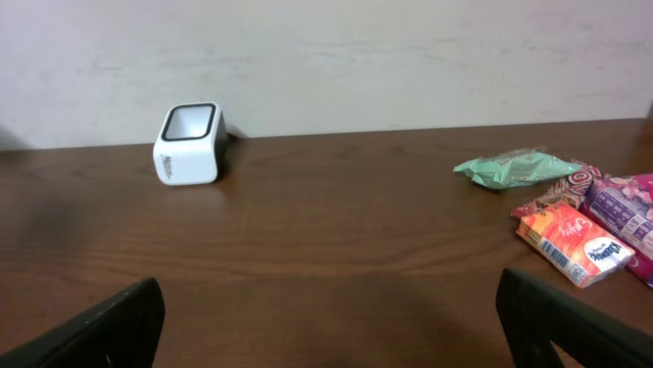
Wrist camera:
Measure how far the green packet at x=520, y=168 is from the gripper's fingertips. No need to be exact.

I estimate 40 cm.

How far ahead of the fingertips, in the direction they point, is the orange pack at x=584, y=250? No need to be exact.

17 cm more.

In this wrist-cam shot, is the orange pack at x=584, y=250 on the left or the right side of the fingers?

Right, I think.

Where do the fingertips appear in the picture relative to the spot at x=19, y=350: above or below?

The fingertips appear above the spot at x=19, y=350 in the picture.

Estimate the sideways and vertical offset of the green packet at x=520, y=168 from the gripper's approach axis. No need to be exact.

Shift 24 cm right and 8 cm down.

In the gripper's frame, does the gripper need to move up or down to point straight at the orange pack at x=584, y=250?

It's down in the gripper's frame.

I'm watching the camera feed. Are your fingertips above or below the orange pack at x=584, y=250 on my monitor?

In the shot, the fingertips are below the orange pack at x=584, y=250.

